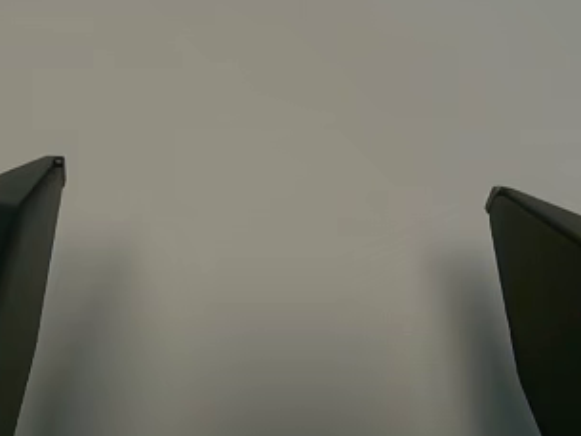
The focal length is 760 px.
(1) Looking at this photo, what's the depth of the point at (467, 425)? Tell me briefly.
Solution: The depth of the point at (467, 425) is 6.0 in.
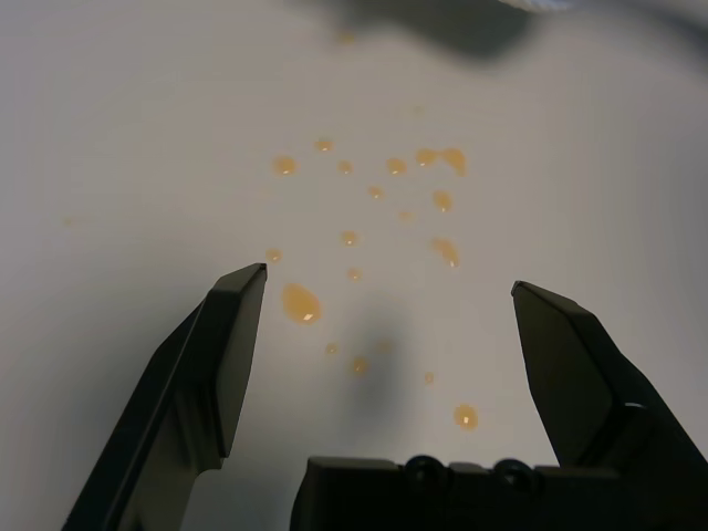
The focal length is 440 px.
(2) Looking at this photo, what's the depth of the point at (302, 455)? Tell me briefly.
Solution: The depth of the point at (302, 455) is 7.0 in.
